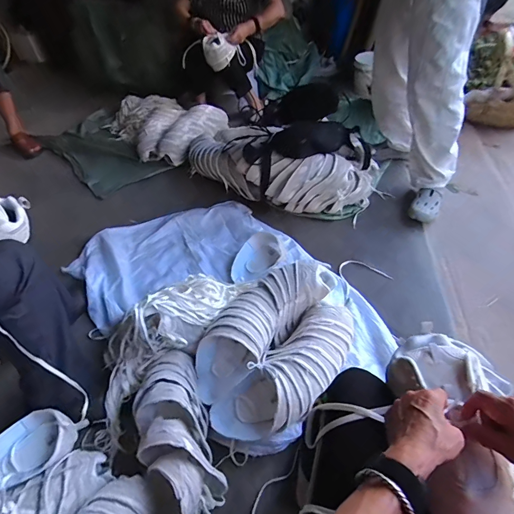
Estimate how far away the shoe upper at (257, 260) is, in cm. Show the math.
Opposite edges: (276, 236), (233, 282)
Actual span ~ 22.2 cm
Span in the image = sqrt((276 - 233)**2 + (282 - 236)**2) = 63 px
Focal length ~ 360 px
Depth = focal length * actual span / span in the image = 360 * 22.2 / 63 = 126.9 cm
